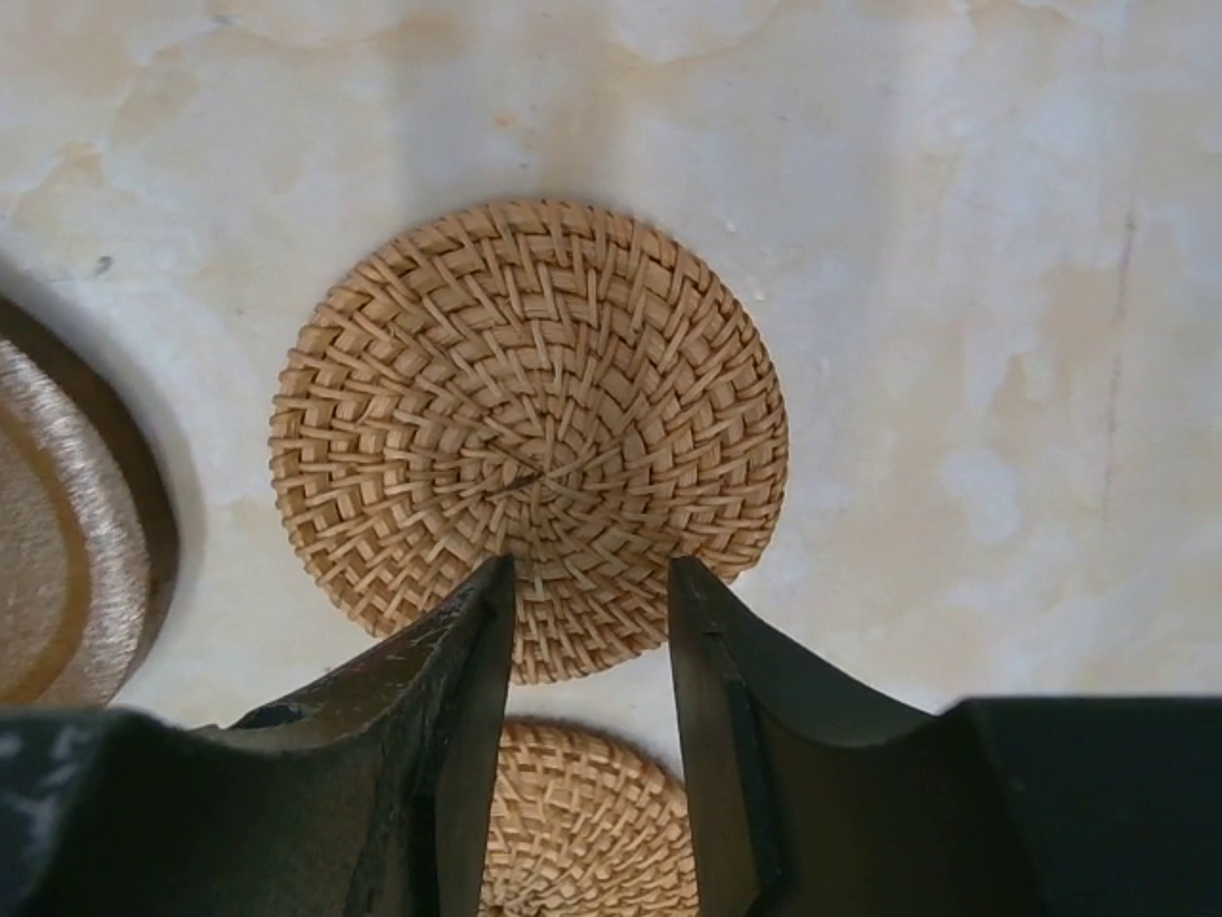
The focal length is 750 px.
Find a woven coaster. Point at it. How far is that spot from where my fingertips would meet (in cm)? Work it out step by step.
Where the fingertips would meet: pixel (592, 566), depth ≈ 14.9 cm
Woven coaster: pixel (531, 381), depth ≈ 14.0 cm
Forward = object depth − fingertip depth = 14.0 − 14.9 = -0.9 cm
Right of the fingertips ≈ -1.1 cm
Down from the fingertips ≈ -3.6 cm
Straight-line distance = √(forward² + right² + down²) = √((-0.9)² + (-1.1)² + (-3.6)²) = 3.9 cm
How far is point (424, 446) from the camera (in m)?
0.141
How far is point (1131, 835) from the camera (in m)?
0.031
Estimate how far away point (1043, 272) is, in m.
0.146
